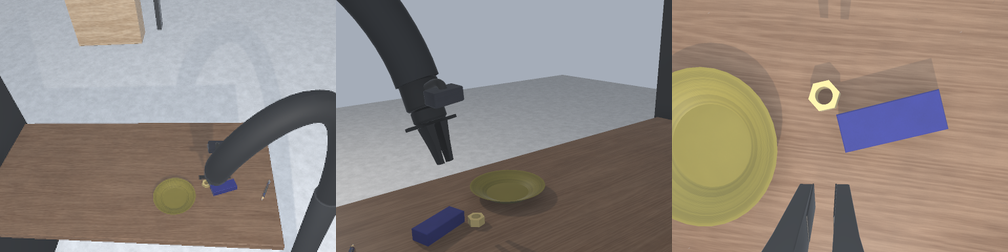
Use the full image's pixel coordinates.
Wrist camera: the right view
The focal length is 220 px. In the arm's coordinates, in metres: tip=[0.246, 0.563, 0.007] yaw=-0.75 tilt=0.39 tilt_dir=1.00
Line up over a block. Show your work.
Block: at (892, 121)
Where the gripper would land: (840, 159)
Offset right in the image ≈ 0.045 m
Offset up in the image ≈ 0.039 m
Image right, in the arm's axes = (cos(yaw), sin(yaw)) = (cos(-0.75), sin(-0.75)) = (0.732, -0.682)
Image up, in the arm's axes = (-sin(yaw), cos(yaw)) = (0.682, 0.732)
Move = offset right × image right + offset up × image up = 0.045 × (0.732, -0.682) + 0.039 × (0.682, 0.732) = (0.060, -0.002) m
Goal = tip + move = (0.246, 0.563) + (0.060, -0.002) = (0.306, 0.561) m
Length of the move = √(0.060² + (-0.002)²) = 0.060 m
Lined up before moving (within 0.02 m)? 0.060 ≥ 0.02, so no
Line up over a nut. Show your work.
Nut: at (816, 93)
Where the gripper would land: (840, 159)
Offset right in the image ≈ -0.024 m
Offset up in the image ≈ 0.064 m
Image right, in the arm's axes = (cos(yaw), sin(yaw)) = (cos(-0.75), sin(-0.75)) = (0.732, -0.682)
Image up, in the arm's axes = (-sin(yaw), cos(yaw)) = (0.682, 0.732)
Move = offset right × image right + offset up × image up = -0.024 × (0.732, -0.682) + 0.064 × (0.682, 0.732) = (0.026, 0.063) m
Goal = tip + move = (0.246, 0.563) + (0.026, 0.063) = (0.272, 0.626) m
Length of the move = √(0.026² + 0.063²) = 0.068 m
Lined up before moving (within 0.02 m)? 0.068 ≥ 0.02, so no
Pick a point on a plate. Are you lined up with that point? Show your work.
Plate: at (718, 147)
Where the gripper would land: (840, 159)
Offset right in the image ≈ -0.125 m
Offset up in the image ≈ 0.011 m
Image right, in the arm's axes = (cos(yaw), sin(yaw)) = (cos(-0.75), sin(-0.75)) = (0.732, -0.682)
Image up, in the arm's axes = (-sin(yaw), cos(yaw)) = (0.682, 0.732)
Move = offset right × image right + offset up × image up = -0.125 × (0.732, -0.682) + 0.011 × (0.682, 0.732) = (-0.084, 0.093) m
Goal = tip + move = (0.246, 0.563) + (-0.084, 0.093) = (0.162, 0.656) m
Length of the move = √((-0.084)² + 0.093²) = 0.125 m
Lined up (within 0.02 m)? 0.125 ≥ 0.02, so no
